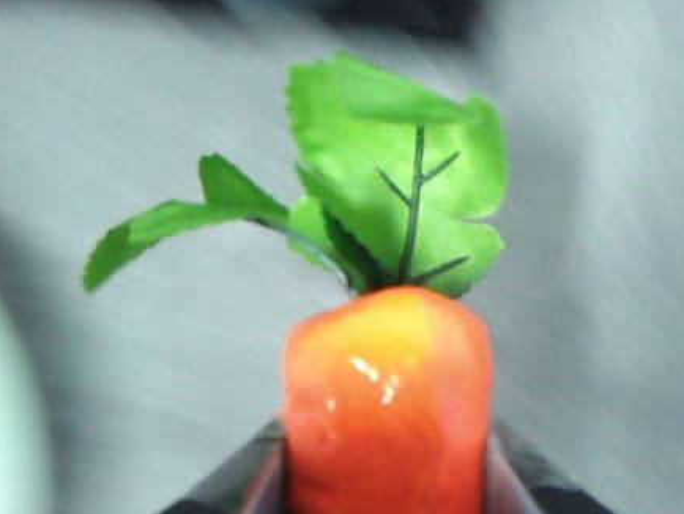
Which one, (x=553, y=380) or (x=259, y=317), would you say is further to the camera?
(x=259, y=317)

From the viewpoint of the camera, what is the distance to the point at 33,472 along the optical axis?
206 mm

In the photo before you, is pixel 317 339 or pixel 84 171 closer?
pixel 317 339

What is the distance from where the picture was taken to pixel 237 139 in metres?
0.225

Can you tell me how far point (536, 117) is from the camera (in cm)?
20.4

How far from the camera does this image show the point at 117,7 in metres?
0.249

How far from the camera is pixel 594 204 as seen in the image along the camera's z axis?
7.59 inches

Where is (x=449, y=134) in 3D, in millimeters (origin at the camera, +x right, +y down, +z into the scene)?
(20, -22, 129)

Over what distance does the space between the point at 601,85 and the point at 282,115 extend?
0.310ft

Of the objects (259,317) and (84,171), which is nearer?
(259,317)

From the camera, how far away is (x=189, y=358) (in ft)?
0.677

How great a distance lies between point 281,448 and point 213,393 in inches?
3.61

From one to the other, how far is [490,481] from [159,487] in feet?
0.384

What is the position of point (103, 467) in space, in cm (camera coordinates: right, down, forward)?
(-6.7, 5.9, 20.2)

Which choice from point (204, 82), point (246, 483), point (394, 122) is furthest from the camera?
point (204, 82)

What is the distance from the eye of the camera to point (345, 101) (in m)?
0.130

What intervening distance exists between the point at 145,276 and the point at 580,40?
146 millimetres

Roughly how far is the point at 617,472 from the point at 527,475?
8.3 cm

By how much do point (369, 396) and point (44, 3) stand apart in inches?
8.34

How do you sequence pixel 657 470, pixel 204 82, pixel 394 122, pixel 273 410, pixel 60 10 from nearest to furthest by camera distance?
pixel 394 122 < pixel 657 470 < pixel 273 410 < pixel 204 82 < pixel 60 10

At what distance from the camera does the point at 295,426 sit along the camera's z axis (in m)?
0.113

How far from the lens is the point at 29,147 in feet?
0.793

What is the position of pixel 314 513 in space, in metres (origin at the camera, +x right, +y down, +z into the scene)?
(-0.004, 0.040, 0.108)
